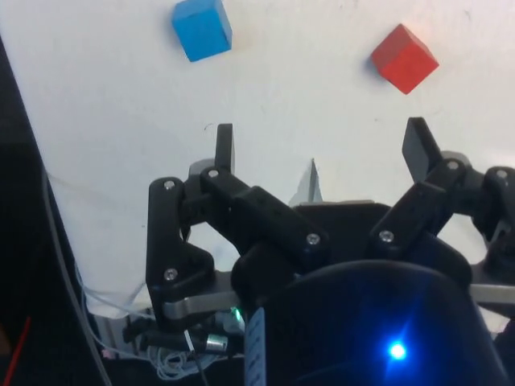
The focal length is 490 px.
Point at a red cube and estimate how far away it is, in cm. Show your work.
Position in the image: (404, 58)
Opposite edges: (383, 40), (423, 80)
Size in pixels = √((423 - 383)² + (80 - 40)²) = 57 px
Physical size ≈ 6.7 cm
Distance = focal length · physical size / size in pixels = 490 · 6.7 / 57 = 57.6 cm
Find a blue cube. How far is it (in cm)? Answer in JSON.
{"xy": [203, 29], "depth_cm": 51.5}
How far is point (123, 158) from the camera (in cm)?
68.9
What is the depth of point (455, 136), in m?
0.679
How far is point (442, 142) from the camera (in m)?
0.685
